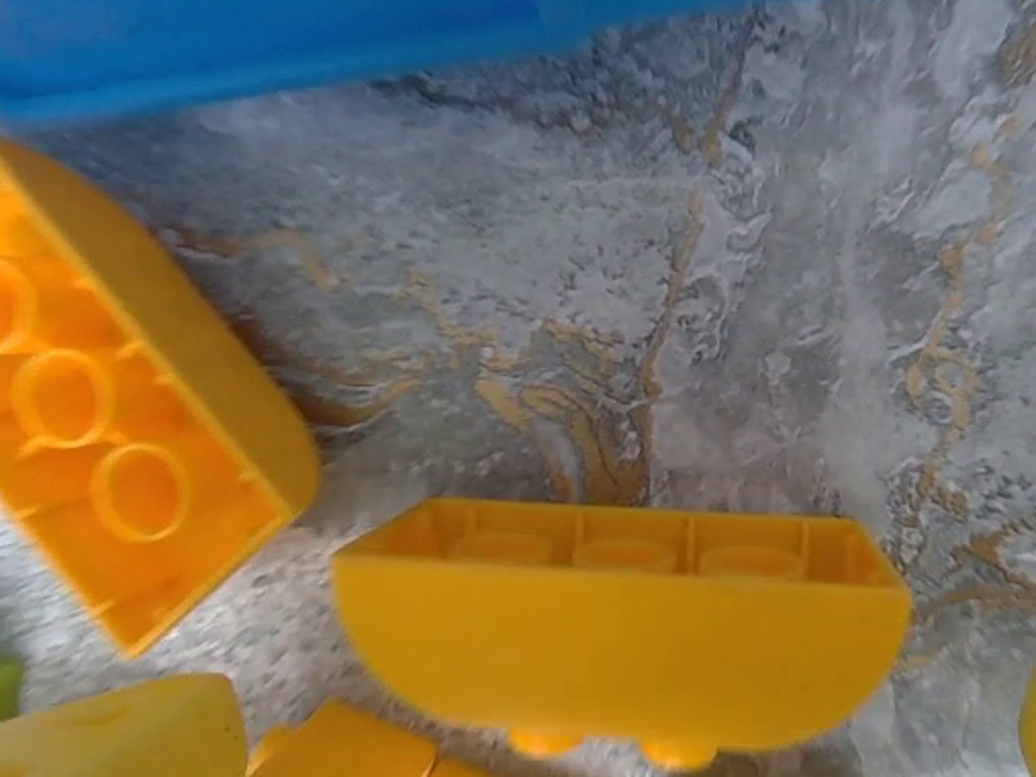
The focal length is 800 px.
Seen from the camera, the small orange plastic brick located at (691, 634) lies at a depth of 8.4cm.
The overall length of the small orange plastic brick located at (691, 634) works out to 6.0cm.
